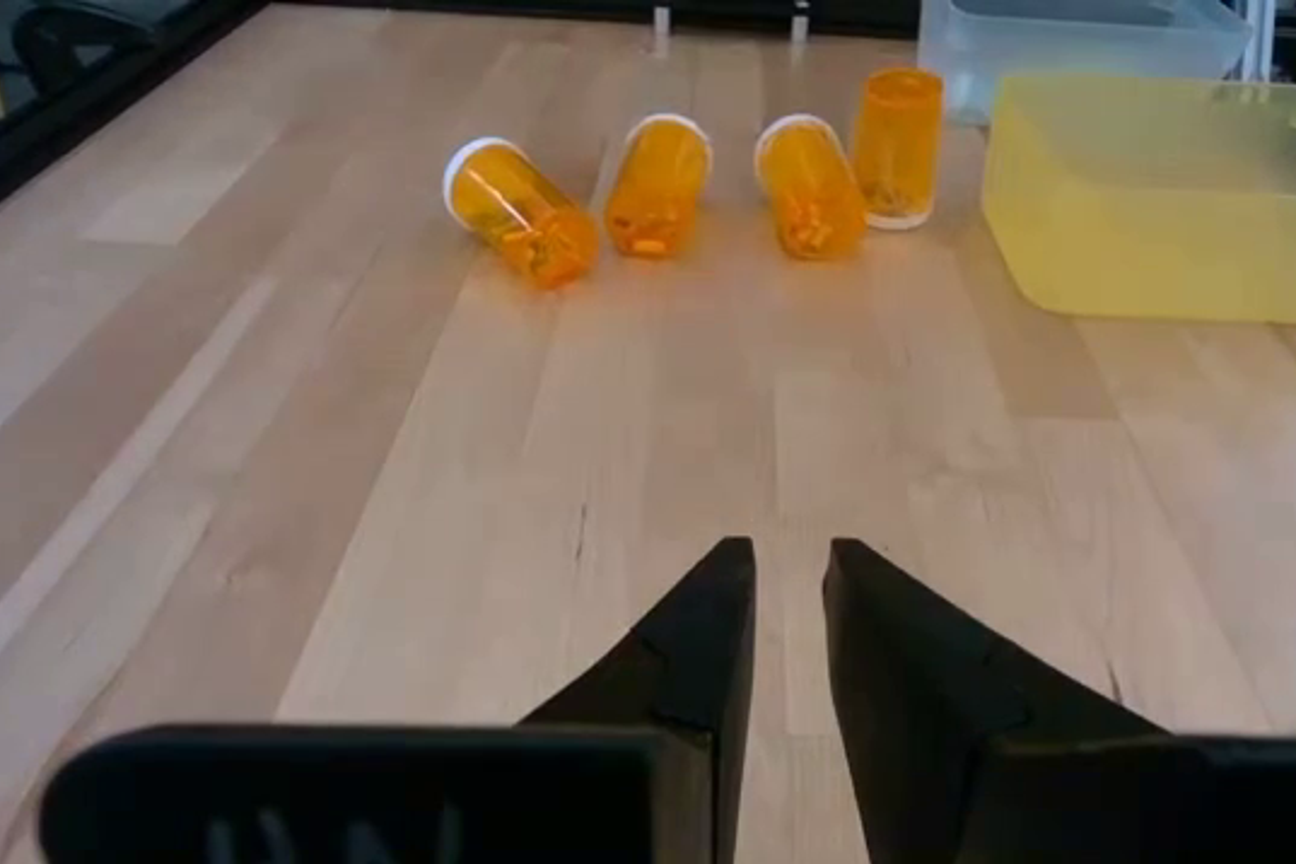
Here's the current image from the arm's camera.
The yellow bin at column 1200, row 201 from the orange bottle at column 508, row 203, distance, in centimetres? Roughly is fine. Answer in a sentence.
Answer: The orange bottle at column 508, row 203 lies at a distance from the yellow bin at column 1200, row 201 of about 29 centimetres.
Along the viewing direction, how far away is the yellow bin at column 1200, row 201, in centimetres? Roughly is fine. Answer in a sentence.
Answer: Along the camera's viewing axis, the yellow bin at column 1200, row 201 is 32 centimetres out.
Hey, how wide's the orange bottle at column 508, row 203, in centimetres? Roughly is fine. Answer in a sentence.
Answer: The orange bottle at column 508, row 203 is approximately 4 centimetres in width.
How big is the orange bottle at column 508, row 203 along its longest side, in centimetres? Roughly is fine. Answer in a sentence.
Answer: The overall length of the orange bottle at column 508, row 203 works out to 8 centimetres.
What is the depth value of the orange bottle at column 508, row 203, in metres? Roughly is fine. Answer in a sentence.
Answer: In this image, the depth of the orange bottle at column 508, row 203 is roughly 0.35 metres.
